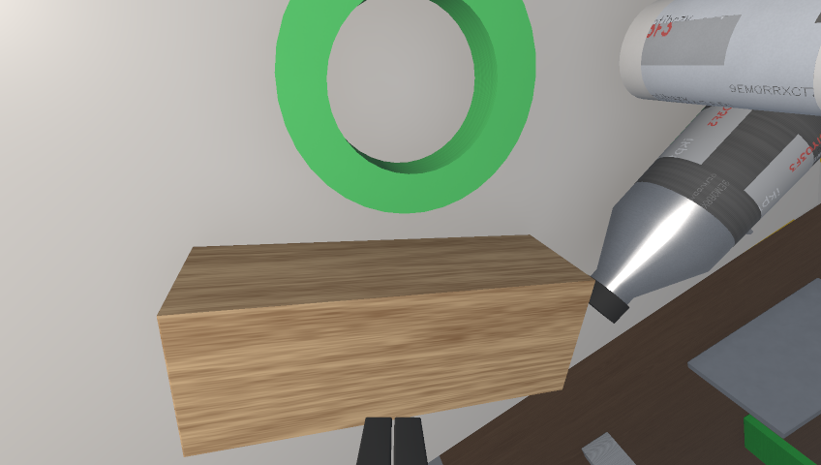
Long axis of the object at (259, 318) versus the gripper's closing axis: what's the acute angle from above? Roughly 3°
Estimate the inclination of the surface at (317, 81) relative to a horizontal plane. Roughly 0°
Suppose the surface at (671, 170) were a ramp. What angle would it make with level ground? Roughly 90°
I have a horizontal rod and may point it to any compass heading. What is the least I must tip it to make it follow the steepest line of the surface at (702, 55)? Roughly 90°
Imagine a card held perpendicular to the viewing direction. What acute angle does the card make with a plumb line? Roughly 62°
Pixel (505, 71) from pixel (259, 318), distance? Roughly 15 cm
